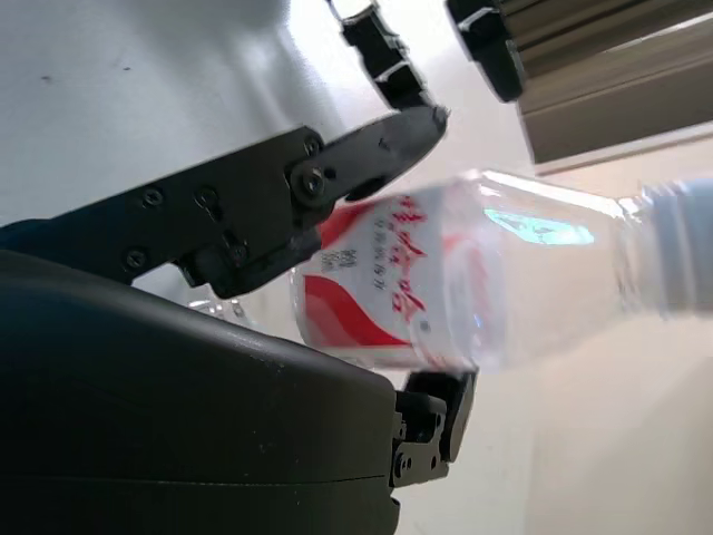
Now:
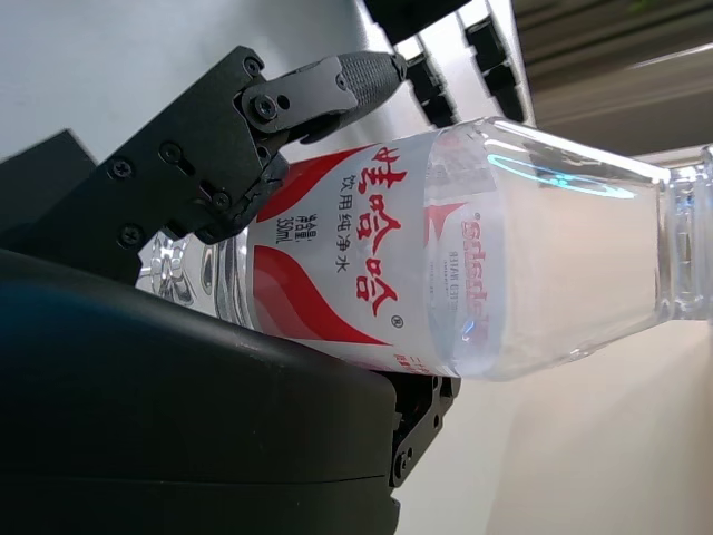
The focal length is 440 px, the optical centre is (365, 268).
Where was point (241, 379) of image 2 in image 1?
on the gripper
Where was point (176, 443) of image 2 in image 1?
on the gripper
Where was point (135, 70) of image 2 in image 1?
out of view
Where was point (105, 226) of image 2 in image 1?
on the gripper
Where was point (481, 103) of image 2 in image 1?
[453, 87]
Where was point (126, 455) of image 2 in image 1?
on the gripper
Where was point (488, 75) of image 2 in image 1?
[465, 30]
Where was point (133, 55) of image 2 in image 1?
out of view
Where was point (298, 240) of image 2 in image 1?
moved
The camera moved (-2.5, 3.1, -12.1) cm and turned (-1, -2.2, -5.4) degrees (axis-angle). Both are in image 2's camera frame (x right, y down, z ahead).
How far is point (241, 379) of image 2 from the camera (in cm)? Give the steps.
Match in image 1: it moves with the camera, so can't triangulate
Depth by eye ≈ 6.4 cm
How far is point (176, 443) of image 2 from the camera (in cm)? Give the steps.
Match in image 1: it moves with the camera, so can't triangulate
Depth by eye ≈ 5.7 cm
